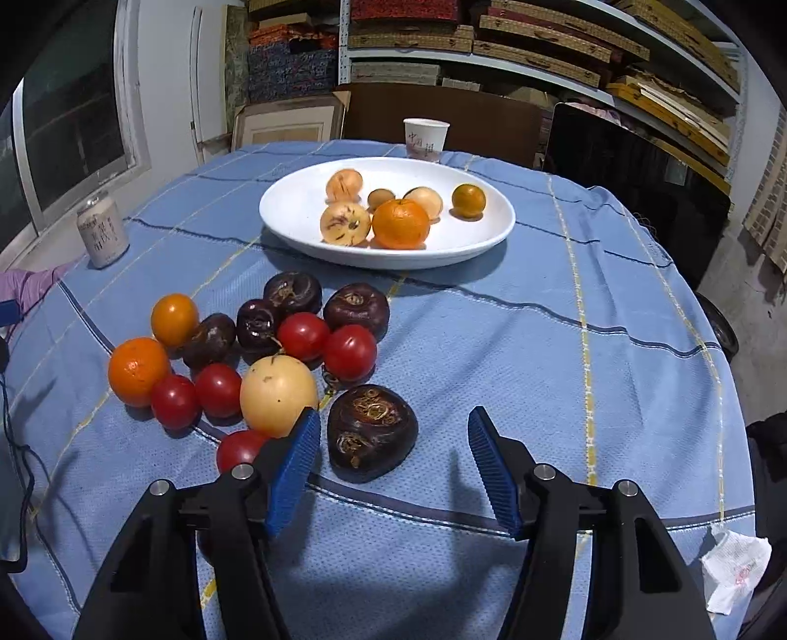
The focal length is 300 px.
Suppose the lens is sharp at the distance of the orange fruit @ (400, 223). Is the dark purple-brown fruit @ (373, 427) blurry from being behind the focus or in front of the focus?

In front of the focus

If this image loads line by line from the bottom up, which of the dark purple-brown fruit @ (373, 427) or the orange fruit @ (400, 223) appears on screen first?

The dark purple-brown fruit

